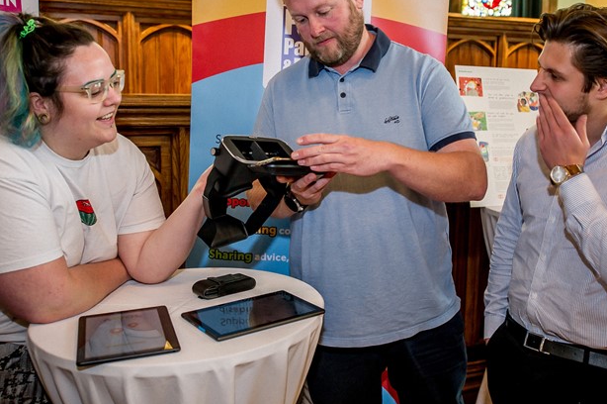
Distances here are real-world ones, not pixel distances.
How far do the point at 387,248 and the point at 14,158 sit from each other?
871 mm

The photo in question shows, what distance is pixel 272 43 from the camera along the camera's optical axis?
2105 mm

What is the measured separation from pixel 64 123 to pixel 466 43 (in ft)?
12.3

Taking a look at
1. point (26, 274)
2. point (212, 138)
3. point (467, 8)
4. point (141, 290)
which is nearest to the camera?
point (26, 274)

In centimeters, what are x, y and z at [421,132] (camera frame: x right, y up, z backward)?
(31, 18, -145)

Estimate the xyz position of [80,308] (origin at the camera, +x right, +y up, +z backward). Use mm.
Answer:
(-462, -219, -1233)

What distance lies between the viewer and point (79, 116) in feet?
4.26

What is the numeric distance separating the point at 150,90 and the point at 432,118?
3515 millimetres

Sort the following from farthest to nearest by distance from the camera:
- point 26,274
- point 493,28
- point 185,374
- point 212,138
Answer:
point 493,28, point 212,138, point 26,274, point 185,374

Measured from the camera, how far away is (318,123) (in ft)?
4.91

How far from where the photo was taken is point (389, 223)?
4.71 ft

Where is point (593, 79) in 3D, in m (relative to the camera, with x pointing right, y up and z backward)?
(0.63, 0.26, -1.16)

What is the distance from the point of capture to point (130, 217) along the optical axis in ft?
4.76

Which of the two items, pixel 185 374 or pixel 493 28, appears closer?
pixel 185 374

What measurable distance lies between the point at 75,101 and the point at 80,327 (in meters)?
0.50

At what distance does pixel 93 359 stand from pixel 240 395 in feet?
0.84

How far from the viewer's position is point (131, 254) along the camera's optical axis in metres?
1.42

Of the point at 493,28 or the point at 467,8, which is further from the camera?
the point at 467,8

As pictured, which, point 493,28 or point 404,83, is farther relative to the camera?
point 493,28

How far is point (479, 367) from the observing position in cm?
277

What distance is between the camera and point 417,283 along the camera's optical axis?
145 centimetres

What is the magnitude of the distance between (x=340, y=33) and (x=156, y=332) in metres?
0.83

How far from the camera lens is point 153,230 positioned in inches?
57.4
